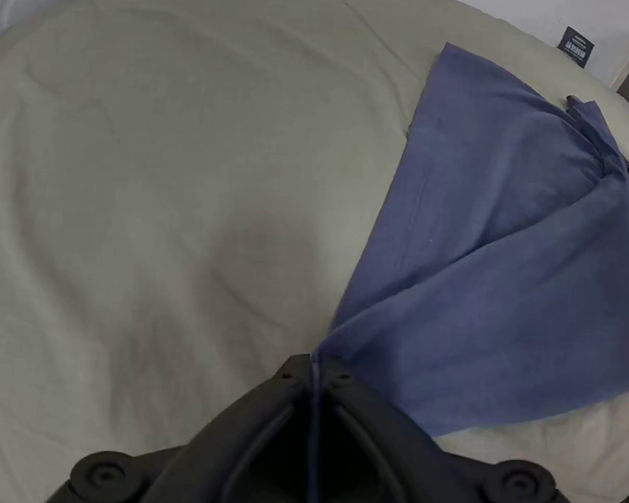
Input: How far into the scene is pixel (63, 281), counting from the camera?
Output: 115 mm.
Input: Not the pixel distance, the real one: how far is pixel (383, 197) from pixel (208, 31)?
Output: 258 mm.
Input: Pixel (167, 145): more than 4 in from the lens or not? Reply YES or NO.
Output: YES.
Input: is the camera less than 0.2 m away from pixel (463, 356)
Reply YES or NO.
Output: YES.
